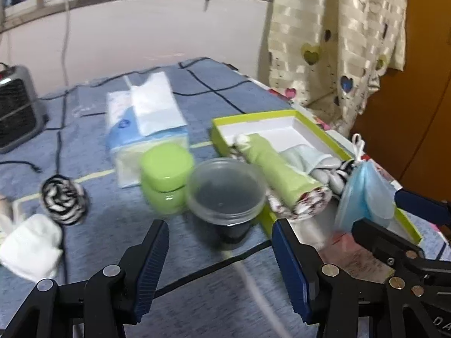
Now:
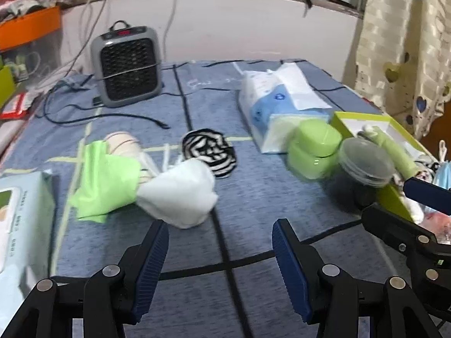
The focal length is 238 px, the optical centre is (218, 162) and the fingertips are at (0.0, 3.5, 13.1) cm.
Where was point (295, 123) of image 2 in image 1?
[144, 151]
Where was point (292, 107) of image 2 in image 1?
[137, 135]
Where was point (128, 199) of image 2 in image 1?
out of view
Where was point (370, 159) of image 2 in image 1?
[225, 188]
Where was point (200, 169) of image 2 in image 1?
[39, 225]
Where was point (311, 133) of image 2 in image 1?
[149, 168]
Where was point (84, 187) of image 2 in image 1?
out of view
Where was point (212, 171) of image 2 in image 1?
[60, 222]
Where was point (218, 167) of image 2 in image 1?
[68, 216]
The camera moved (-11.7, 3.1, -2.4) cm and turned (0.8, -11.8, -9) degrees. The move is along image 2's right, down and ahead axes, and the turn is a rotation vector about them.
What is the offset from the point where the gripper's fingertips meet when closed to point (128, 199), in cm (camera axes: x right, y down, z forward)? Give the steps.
Same point in image 1: out of view, so can't triangulate
Depth by eye: about 19.8 cm
Right of the camera: about -8.0 cm
Down from the camera: about 3.2 cm
From the fingertips = (right, down, depth) - fingertips = (-8.0, 3.2, 19.8) - (0.0, 3.5, 13.1) = (-8.0, -0.3, 6.7) cm
Would closing now pinch that exact spot? no
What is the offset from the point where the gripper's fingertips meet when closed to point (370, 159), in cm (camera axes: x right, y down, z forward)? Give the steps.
Same point in image 1: (225, 188)
Lens distortion: too large to triangulate
Depth by eye: about 21.4 cm
Right of the camera: about 16.0 cm
Down from the camera: about -0.4 cm
From the fingertips = (right, down, depth) - fingertips = (16.0, -0.4, 21.4) - (0.0, 3.5, 13.1) = (16.0, -3.9, 8.3) cm
Would closing now pinch that exact spot? no
